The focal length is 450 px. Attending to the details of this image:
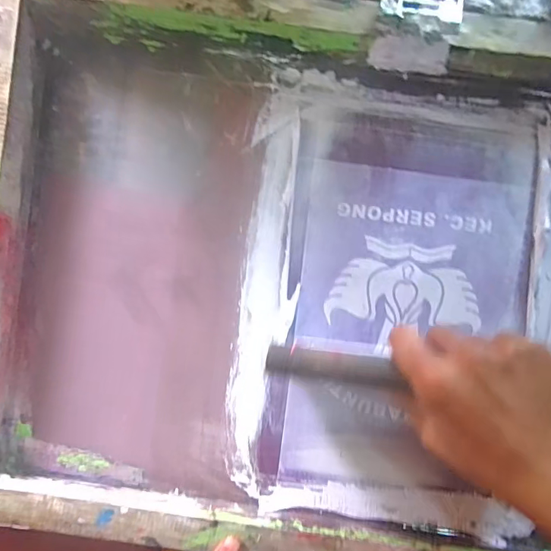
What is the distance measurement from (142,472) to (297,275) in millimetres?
223

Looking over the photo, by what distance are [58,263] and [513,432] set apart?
388 mm

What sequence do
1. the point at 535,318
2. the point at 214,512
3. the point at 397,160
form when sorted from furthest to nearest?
1. the point at 397,160
2. the point at 535,318
3. the point at 214,512

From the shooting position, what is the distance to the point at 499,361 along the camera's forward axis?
24.1cm

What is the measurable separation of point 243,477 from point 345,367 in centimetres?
16.6

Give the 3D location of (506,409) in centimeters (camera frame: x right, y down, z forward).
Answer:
(13.1, 7.6, 23.3)

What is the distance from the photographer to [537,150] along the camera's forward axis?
0.407 metres

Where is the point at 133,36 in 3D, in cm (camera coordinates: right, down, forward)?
(-12.0, -19.9, 45.8)

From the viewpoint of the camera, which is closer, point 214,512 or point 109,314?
point 214,512

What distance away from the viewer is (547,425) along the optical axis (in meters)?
0.230

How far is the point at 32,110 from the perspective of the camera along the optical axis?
44.9 centimetres

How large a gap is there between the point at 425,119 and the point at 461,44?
5.8cm

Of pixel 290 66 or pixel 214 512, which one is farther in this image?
pixel 290 66

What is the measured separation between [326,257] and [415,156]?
4.76 inches

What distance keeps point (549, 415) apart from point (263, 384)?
23.0cm

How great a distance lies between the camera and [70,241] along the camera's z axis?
431 mm

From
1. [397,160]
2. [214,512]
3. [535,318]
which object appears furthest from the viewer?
[397,160]

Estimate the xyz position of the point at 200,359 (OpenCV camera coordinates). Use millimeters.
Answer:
(-66, 79, 400)

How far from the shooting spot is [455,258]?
0.397m

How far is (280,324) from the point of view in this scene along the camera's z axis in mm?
400

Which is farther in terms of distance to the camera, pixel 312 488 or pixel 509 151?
pixel 509 151

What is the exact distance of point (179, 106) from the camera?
0.449 metres

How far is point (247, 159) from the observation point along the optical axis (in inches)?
17.11
